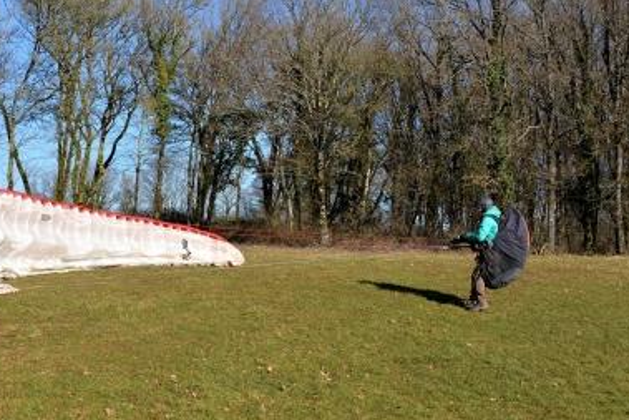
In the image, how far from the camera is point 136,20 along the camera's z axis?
2104 inches

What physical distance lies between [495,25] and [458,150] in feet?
22.4

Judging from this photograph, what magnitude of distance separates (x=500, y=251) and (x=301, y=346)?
12.7 ft

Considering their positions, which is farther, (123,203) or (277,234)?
(123,203)

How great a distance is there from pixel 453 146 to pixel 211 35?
1952 centimetres

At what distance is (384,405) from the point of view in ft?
32.3

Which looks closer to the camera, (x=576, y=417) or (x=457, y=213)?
(x=576, y=417)

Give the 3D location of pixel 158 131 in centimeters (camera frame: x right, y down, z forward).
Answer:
(-1017, -508, 5279)

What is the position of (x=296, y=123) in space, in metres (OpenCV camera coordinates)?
(-1.00, -4.71, 44.37)

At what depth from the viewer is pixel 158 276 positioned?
18.0 meters

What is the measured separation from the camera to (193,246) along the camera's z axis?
2122 centimetres

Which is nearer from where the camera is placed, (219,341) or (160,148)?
(219,341)

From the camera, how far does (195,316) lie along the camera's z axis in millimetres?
13727

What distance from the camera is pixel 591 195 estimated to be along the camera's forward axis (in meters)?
43.0

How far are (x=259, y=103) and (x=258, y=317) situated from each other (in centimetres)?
3505

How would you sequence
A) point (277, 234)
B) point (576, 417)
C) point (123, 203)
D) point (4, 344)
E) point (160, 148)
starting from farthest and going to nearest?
point (123, 203), point (160, 148), point (277, 234), point (4, 344), point (576, 417)

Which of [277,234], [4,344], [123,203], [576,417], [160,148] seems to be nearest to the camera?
[576,417]

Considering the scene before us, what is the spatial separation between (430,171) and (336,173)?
5.73m

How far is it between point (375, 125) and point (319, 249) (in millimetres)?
18560

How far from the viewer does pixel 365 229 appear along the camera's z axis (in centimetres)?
4719

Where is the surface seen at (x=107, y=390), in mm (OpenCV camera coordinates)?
(-2485, 2164, 9751)

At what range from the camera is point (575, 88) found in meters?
44.0

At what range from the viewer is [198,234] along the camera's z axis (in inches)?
847
